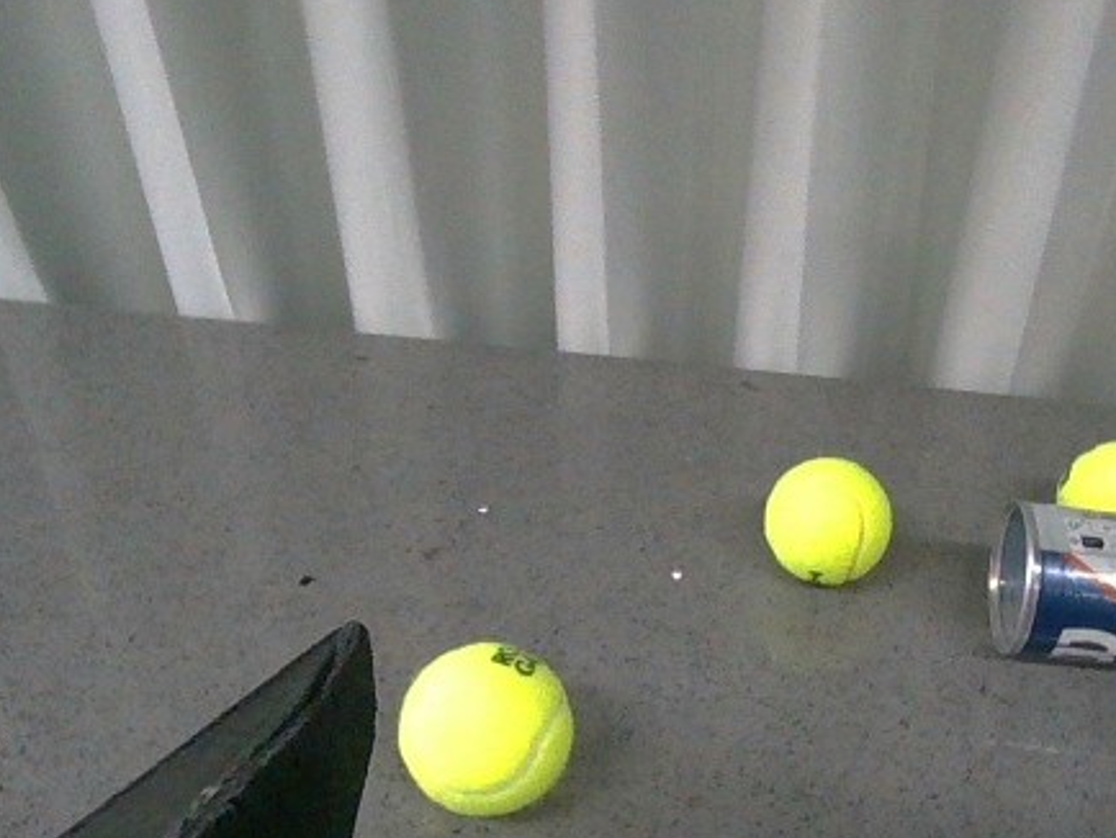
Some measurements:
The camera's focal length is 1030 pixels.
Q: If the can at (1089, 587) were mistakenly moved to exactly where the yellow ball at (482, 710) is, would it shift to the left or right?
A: left
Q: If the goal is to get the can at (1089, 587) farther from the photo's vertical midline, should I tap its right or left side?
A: left
